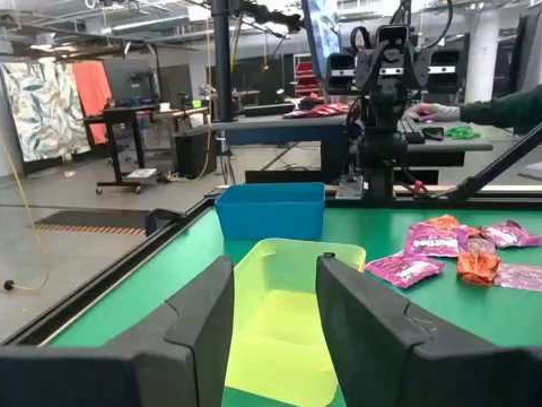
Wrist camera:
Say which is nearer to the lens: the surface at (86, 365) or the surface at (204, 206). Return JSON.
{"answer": "surface at (86, 365)"}
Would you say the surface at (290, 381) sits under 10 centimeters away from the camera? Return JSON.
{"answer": false}
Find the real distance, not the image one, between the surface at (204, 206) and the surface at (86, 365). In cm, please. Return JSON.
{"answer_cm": 76.6}
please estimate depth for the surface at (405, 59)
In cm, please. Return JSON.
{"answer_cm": 50.1}
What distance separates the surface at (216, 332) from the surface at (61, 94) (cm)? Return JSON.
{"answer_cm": 587.0}
